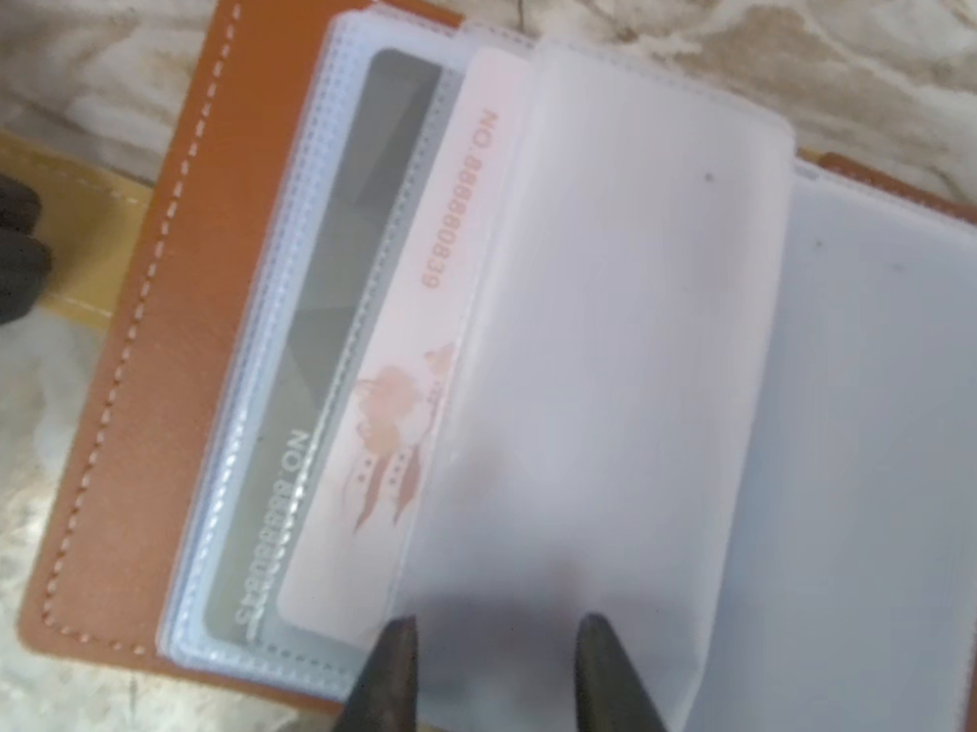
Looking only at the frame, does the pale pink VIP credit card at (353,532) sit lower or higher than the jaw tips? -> higher
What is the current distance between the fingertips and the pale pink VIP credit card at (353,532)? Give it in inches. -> 1.0 inches
